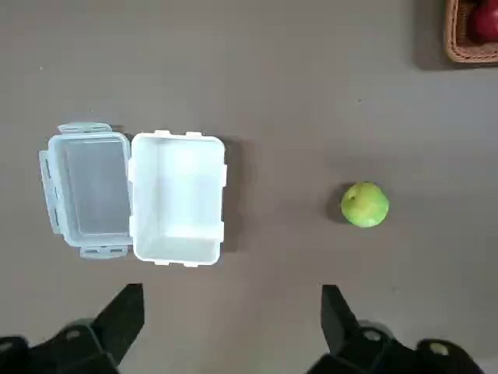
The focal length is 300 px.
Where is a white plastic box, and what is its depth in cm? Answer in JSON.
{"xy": [151, 196], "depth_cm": 56.7}
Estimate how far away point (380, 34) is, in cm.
54.2
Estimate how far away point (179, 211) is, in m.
0.609
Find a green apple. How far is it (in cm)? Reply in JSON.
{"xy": [363, 204], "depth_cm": 54.7}
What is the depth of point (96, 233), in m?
0.624
